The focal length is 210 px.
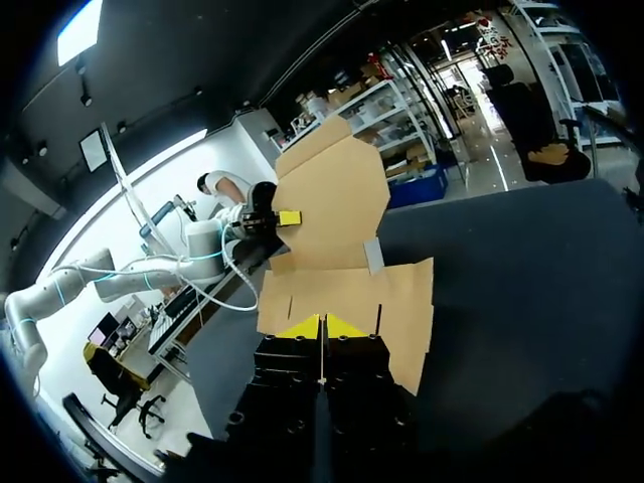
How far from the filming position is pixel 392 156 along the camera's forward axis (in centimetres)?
291.6

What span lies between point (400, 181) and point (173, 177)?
11.000ft

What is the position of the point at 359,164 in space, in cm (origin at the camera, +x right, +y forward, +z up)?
(4.4, 25.0, 9.6)

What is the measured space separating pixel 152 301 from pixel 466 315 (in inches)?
134.58

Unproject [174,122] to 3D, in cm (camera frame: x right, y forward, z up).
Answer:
(-255.1, 251.0, 203.7)

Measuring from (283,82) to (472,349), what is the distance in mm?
4151

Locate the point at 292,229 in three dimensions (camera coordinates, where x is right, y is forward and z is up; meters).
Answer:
(-0.058, 0.384, 0.022)

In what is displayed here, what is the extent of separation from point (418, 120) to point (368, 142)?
0.735 meters

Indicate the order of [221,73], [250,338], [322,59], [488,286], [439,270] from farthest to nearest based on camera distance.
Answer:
1. [322,59]
2. [221,73]
3. [250,338]
4. [439,270]
5. [488,286]

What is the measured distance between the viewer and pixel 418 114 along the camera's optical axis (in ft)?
6.891

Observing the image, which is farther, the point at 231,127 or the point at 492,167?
the point at 231,127

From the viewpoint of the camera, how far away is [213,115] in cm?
298.6

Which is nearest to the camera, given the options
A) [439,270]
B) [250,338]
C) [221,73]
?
[439,270]

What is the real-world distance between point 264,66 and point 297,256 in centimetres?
359.7

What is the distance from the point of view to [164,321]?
3.997ft

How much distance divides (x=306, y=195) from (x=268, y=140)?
149.72 inches

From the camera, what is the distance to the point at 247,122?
3.293m

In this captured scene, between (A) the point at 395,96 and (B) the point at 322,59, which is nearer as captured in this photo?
(A) the point at 395,96

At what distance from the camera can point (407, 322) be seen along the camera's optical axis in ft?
0.627

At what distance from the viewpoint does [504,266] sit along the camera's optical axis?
22.4 centimetres

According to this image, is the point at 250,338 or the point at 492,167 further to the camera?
the point at 492,167

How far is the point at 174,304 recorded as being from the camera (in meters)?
1.160

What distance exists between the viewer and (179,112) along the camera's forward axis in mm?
2537
